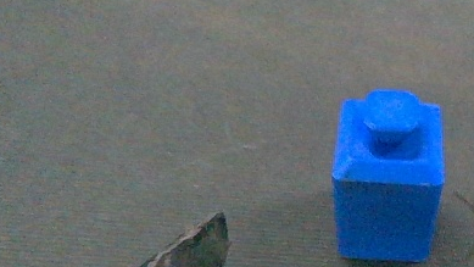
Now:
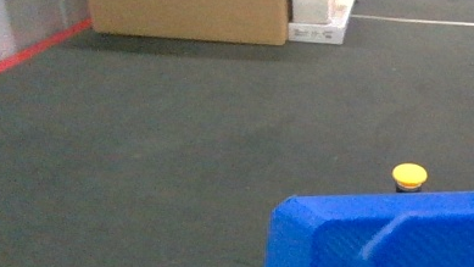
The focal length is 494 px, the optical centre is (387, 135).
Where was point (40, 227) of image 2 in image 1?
[31, 73]
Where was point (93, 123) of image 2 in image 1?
out of view
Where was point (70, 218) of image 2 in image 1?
[76, 59]
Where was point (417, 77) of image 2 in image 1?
out of view
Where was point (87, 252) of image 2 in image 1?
[104, 122]
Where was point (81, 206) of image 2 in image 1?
[92, 39]
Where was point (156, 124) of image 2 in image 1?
out of view
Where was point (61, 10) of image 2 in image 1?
out of view
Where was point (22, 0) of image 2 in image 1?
out of view
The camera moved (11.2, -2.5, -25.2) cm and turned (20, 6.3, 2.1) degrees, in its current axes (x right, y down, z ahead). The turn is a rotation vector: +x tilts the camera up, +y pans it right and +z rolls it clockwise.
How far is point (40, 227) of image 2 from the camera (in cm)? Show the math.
Same point in image 1: (31, 73)
Lens distortion: small
Corrected for the turn = (31, 73) rotated by (-20, -6.3, -2.1) degrees = (-68, 266)
Disparity in x = -68 - 40 = -108 px
Pixels from centre = -68 - 387 = -455 px
Depth = (focal length × move right - pixels from centre × move ahead) / disparity = (494 × 11.2 - (-455) × (-25.2)) / (-108) = (5532.8 - 11466) / (-108) = -5933.2 / (-108) = 54.9 cm
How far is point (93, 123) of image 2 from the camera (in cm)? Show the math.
Same point in image 1: out of view, so can't triangulate
Estimated depth ≈ 78.4 cm
